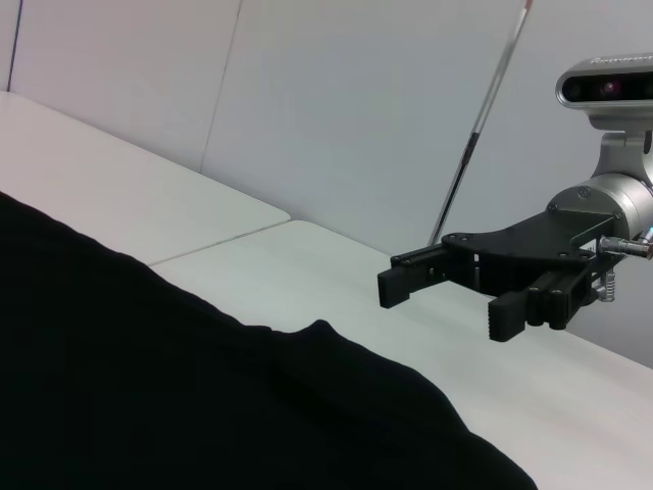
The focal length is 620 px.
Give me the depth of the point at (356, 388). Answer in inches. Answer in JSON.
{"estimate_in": 19.2}
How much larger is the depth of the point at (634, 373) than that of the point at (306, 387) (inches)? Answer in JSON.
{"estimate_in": 10.9}
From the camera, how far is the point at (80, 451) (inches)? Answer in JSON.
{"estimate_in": 13.6}
